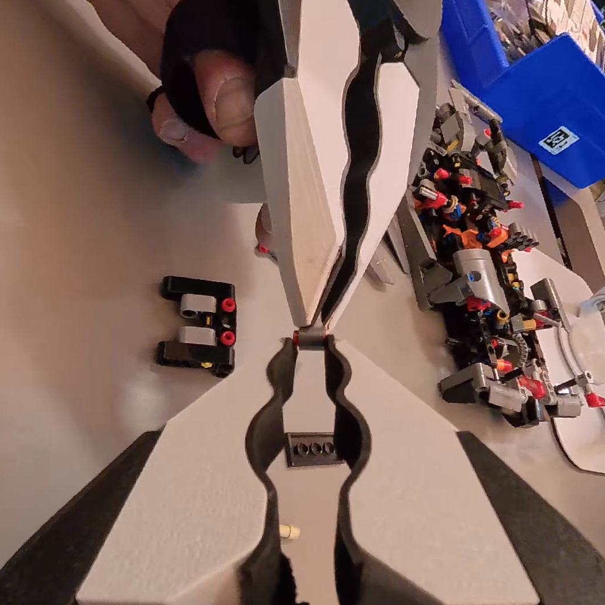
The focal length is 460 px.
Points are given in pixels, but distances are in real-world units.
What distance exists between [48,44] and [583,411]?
0.45 m

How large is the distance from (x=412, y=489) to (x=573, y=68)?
55.3cm

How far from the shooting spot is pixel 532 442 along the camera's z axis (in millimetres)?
326

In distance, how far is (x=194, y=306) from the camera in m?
0.20

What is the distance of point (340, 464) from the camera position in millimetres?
214

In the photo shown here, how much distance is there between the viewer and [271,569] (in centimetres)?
6.7

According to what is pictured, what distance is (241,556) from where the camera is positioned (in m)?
0.06

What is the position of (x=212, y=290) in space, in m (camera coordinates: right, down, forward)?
(-0.039, -0.002, 0.208)

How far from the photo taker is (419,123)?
18.6 centimetres

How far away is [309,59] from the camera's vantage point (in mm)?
140

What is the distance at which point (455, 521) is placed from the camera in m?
0.07

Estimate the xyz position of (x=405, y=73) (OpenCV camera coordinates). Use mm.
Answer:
(37, -77, 182)

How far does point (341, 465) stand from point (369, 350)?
0.08m

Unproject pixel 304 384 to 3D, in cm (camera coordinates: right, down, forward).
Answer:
(0.1, 4.4, 22.8)

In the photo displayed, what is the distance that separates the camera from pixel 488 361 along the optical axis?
11.54 inches
